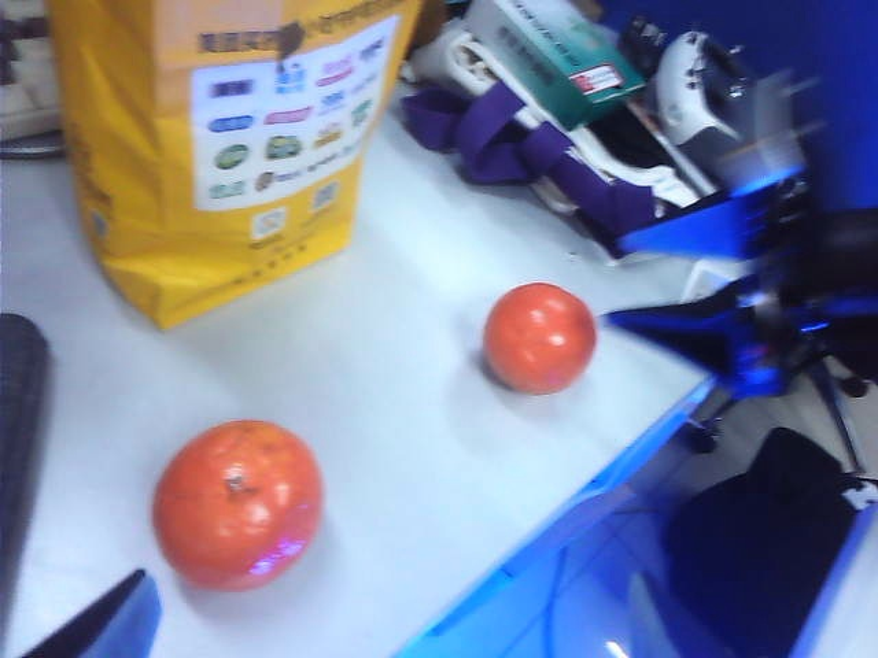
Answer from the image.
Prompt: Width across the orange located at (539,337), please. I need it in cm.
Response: 7.5 cm

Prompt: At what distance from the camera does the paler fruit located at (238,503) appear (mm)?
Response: 270 mm

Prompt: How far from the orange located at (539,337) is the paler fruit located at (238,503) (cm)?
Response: 20.8 cm

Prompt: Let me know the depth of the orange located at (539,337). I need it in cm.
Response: 39.7 cm

